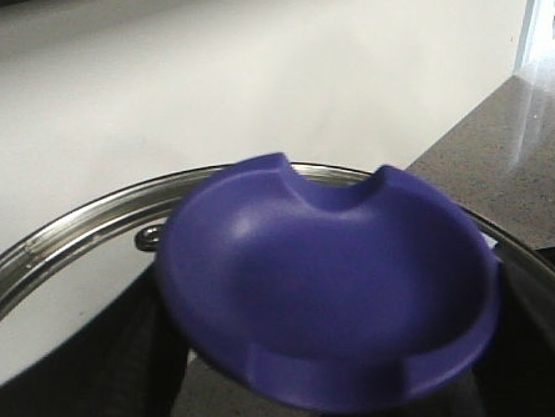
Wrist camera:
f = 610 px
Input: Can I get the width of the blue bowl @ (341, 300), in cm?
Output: Around 5.6 cm.
